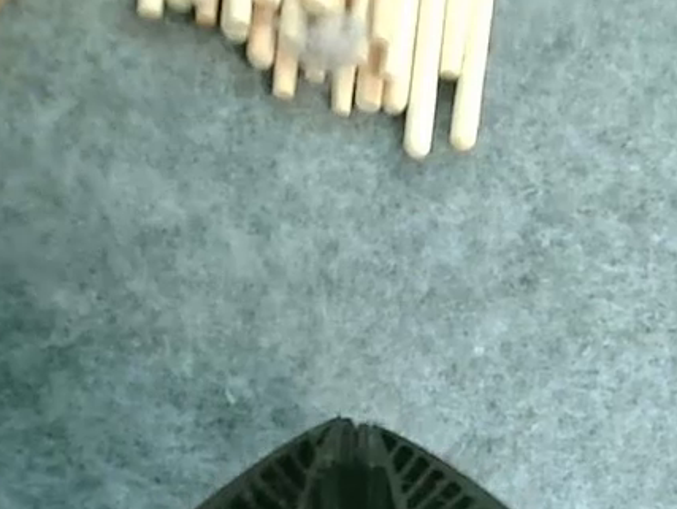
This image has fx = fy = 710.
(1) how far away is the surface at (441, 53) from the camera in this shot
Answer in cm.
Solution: Estimated at 14.9cm.
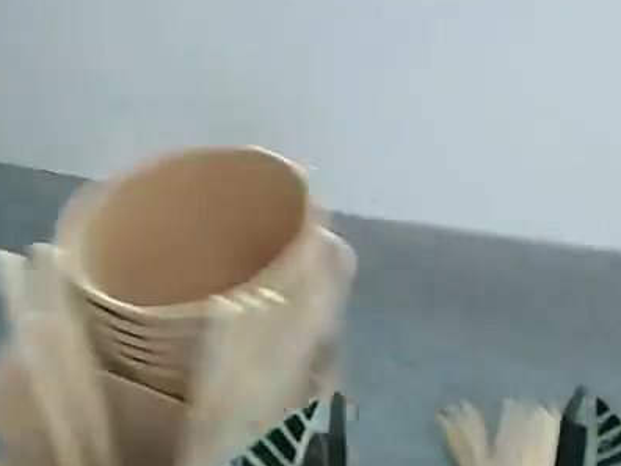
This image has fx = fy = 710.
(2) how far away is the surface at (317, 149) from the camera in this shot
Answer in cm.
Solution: Estimated at 49.6cm.
